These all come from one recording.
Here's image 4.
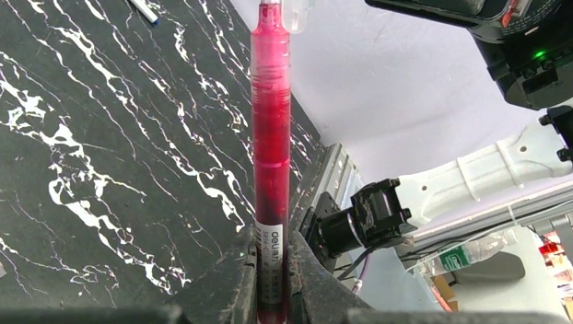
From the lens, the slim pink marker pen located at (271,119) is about 3.8 inches away.
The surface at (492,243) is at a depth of 35.3 inches.
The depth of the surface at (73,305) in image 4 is 10.9 inches.
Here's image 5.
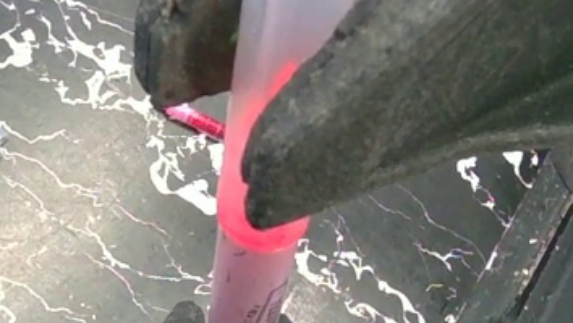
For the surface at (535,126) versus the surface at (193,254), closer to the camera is the surface at (535,126).
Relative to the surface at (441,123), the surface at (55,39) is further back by 13.5 inches.
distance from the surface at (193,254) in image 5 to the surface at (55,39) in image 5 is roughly 6.0 inches
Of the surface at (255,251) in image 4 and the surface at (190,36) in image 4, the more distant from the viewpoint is the surface at (190,36) in image 4.
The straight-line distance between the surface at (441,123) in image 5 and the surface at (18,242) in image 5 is 13.5 inches.
